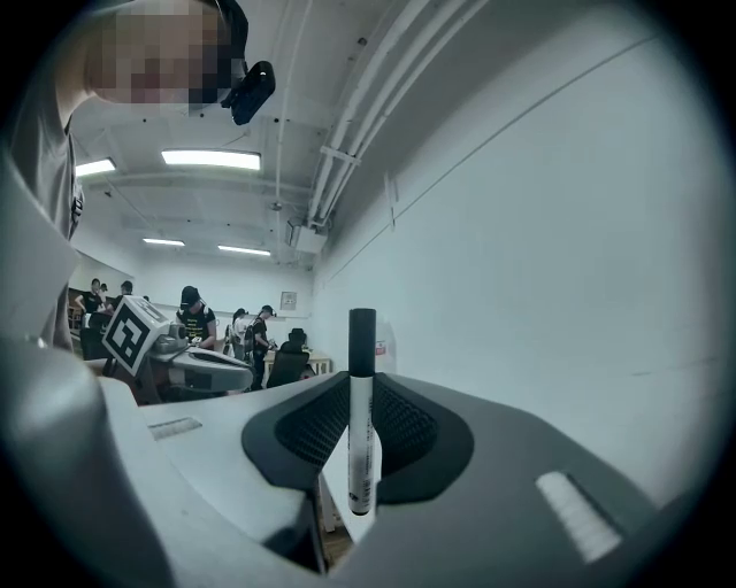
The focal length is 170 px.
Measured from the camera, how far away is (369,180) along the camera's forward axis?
187.2 cm

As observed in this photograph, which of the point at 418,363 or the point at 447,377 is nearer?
the point at 447,377

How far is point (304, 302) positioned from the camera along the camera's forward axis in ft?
15.74

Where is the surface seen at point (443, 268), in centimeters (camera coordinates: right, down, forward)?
(40.9, -12.4, 88.3)

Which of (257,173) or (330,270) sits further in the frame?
(330,270)

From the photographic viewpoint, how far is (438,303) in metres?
0.89

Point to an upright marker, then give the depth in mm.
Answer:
(360, 425), 99 mm

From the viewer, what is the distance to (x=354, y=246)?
2.12m

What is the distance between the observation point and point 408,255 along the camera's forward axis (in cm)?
116.2

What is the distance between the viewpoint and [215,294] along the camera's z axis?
3622 millimetres

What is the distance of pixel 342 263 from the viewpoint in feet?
8.27

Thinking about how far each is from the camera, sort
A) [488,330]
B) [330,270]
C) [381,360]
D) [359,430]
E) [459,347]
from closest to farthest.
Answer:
[359,430] < [488,330] < [459,347] < [381,360] < [330,270]

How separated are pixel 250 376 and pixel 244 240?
15.104 feet

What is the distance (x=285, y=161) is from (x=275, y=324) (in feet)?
12.88

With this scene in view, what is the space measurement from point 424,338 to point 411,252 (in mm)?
568

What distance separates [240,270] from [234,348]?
85.49 inches

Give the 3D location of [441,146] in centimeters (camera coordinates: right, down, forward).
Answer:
(47.8, -93.9, 88.0)

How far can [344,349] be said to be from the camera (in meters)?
2.14
